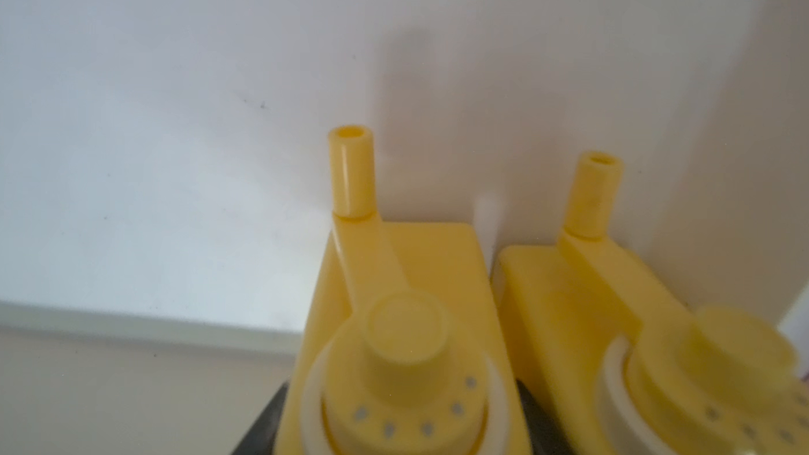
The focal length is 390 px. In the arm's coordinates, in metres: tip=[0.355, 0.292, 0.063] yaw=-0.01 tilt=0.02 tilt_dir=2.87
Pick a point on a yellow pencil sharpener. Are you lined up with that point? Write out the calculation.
Yellow pencil sharpener: pixel (675, 398)
Spot straight below the gripper: (406, 263)
Offset right in the picture: about 0.047 m
Offset up in the picture: about 0.026 m (measured in the arm's xy plane; from this camera angle, the point appears below the landing spot)
Picture right, in the arm's axes = (cos(yaw), sin(yaw)) = (cos(-0.01), sin(-0.01)) = (1.000, -0.010)
Picture up, in the arm's axes = (-sin(yaw), cos(yaw)) = (0.010, 1.000)
Move = offset right * picture right + offset up * picture up = 0.047 * (1.000, -0.010) + 0.026 * (0.010, 1.000) = (0.047, 0.026) m
Goal = tip + move = (0.355, 0.292) + (0.047, 0.026) = (0.402, 0.318) m
Distance to move = sqrt(0.047^2 + 0.026^2) = 0.054 m
Lined up (within 0.02 m)? 0.054 >= 0.02, so no
